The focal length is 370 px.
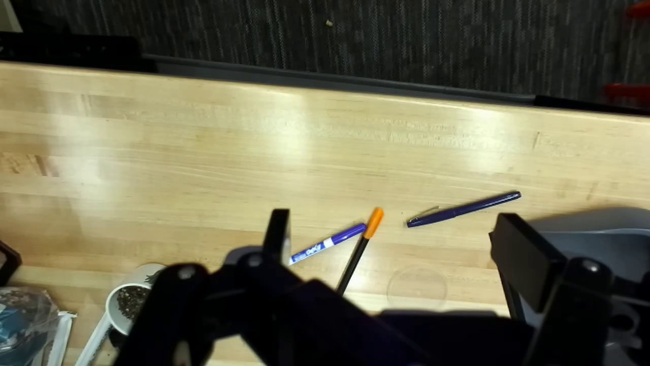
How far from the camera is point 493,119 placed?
432 mm

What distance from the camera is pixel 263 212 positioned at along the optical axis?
469 mm

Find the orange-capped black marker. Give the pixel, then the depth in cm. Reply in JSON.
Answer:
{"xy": [358, 253], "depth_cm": 47.7}

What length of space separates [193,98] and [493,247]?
1.229ft

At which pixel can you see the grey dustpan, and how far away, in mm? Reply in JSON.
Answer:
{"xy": [614, 243], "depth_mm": 471}

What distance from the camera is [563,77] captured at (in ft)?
4.34

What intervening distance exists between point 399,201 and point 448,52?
39.95 inches

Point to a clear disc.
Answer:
(416, 290)

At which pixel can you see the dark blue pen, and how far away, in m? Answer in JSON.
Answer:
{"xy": [463, 209], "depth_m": 0.459}

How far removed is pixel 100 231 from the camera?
48.4 cm

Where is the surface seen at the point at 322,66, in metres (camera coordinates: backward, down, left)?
(-1.307, -0.410, 0.012)

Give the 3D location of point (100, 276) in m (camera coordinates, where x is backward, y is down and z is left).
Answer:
(-0.505, 0.126, 0.304)

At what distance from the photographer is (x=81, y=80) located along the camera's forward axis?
43.0 cm

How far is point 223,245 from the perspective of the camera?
0.48 meters

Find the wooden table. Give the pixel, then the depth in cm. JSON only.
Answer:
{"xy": [203, 168], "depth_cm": 45.4}

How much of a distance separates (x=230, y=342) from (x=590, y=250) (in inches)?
19.61

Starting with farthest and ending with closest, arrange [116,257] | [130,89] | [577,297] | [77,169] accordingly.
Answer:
[116,257], [77,169], [130,89], [577,297]

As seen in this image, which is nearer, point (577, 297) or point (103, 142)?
point (577, 297)

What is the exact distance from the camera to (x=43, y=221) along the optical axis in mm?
483

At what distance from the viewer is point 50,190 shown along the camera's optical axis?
470 millimetres

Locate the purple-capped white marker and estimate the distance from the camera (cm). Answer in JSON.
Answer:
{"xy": [325, 246], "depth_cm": 47.1}

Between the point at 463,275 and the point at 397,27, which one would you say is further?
the point at 397,27

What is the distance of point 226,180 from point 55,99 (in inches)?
8.57
